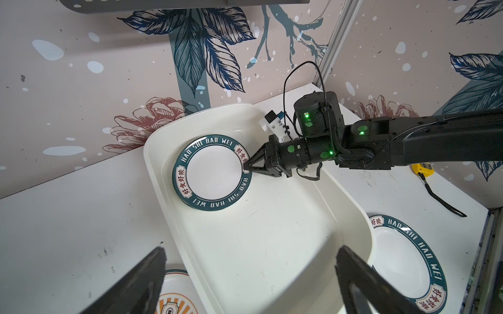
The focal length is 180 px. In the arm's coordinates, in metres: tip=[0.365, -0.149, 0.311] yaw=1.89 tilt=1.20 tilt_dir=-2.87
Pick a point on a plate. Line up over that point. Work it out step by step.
Plate: pixel (212, 179)
Where the gripper would land: (230, 301)
Error right in the picture ~ -0.061 m
Error up in the picture ~ 0.219 m
Picture right, in the arm's axes = (cos(yaw), sin(yaw)) = (cos(1.89), sin(1.89)) = (-0.314, 0.949)
Picture up, in the arm's axes = (-sin(yaw), cos(yaw)) = (-0.949, -0.314)
Move = error right * picture right + error up * picture up = -0.061 * (-0.314, 0.949) + 0.219 * (-0.949, -0.314) = (-0.189, -0.127) m
Target = tip + move = (0.365, -0.149) + (-0.189, -0.127) = (0.176, -0.276) m
Length of the move = sqrt((-0.189)**2 + (-0.127)**2) = 0.228 m
Lined up already (within 0.02 m)? 0.228 >= 0.02, so no
